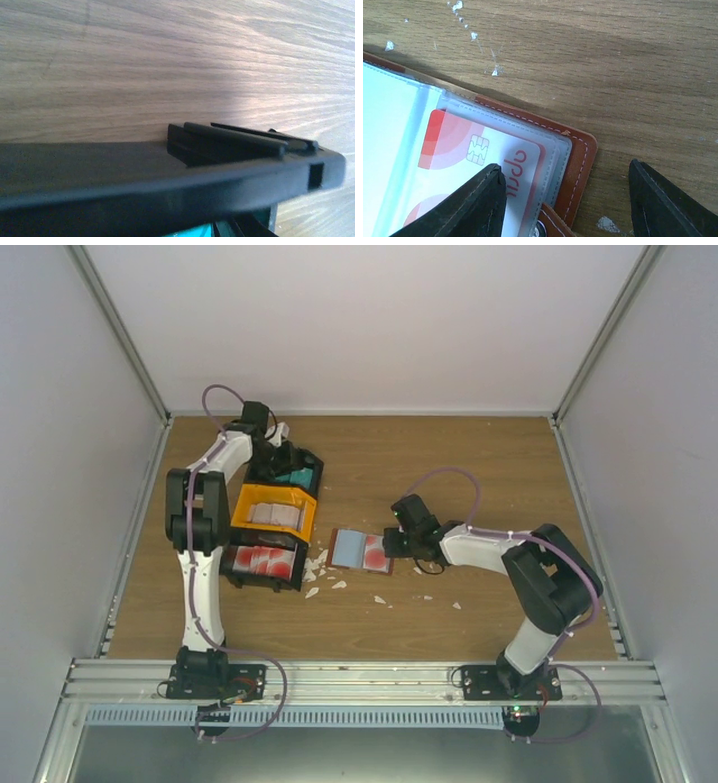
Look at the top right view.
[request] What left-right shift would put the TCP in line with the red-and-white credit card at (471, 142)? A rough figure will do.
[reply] 0.04 m to the left
